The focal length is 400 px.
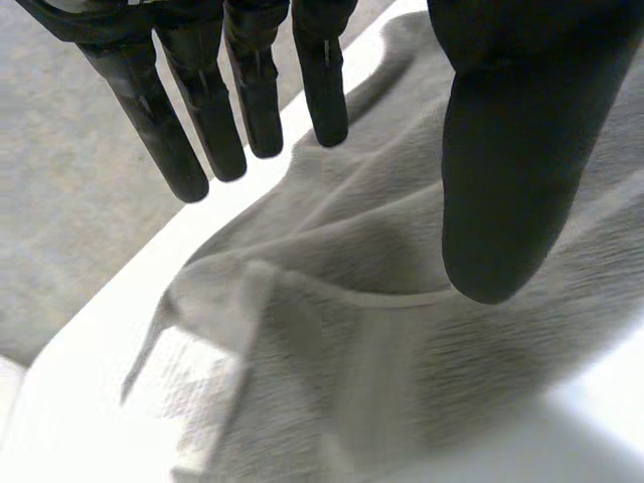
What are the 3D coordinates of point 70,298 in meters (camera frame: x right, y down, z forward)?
(-0.398, 0.085, 0.619)

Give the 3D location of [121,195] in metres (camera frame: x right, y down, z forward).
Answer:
(-0.316, -0.077, 0.615)

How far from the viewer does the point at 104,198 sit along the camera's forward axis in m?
0.605

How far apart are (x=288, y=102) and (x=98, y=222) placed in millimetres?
373

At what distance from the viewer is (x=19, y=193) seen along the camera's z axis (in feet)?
1.817

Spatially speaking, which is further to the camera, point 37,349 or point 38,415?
point 37,349

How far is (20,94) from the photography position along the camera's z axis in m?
0.526

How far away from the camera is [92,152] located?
0.582 metres

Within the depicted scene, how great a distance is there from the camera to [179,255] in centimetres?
55.0

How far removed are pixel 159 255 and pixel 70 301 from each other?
0.574ft

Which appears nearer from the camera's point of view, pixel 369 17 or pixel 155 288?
pixel 155 288

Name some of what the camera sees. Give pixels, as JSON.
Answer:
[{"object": "towel", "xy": [403, 332]}]

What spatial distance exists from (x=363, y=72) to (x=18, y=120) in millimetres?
482

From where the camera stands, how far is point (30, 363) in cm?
61.3

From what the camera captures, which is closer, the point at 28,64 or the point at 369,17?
the point at 28,64

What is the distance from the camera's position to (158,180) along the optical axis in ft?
2.079

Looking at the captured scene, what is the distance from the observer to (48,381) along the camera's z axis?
1.695 feet

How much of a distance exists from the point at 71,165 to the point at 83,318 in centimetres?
23.1
